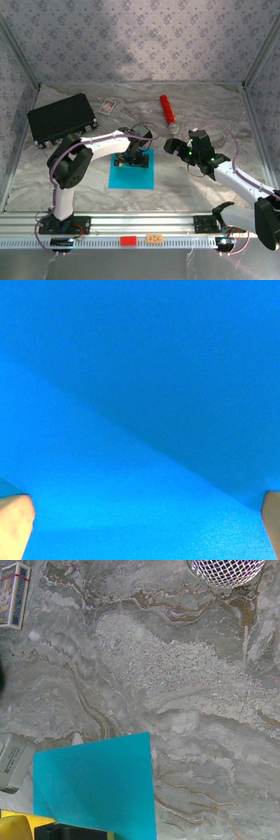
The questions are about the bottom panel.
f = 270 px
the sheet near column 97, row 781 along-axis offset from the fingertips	14.1 centimetres.
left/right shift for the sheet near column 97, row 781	Left by 6.0 centimetres.
